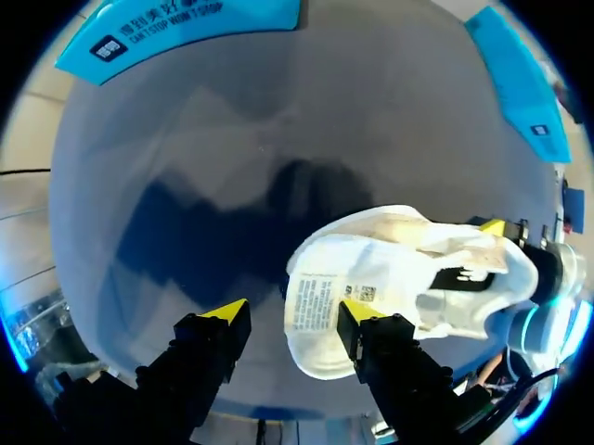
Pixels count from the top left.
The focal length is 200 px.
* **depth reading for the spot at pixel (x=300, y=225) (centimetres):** 18.8
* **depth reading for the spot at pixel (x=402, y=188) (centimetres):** 18.4
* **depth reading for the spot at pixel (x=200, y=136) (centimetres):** 17.0
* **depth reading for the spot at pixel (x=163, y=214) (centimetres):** 18.2
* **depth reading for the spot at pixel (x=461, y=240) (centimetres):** 16.7
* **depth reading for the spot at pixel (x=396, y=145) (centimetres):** 17.6
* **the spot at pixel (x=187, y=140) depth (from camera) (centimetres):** 17.0
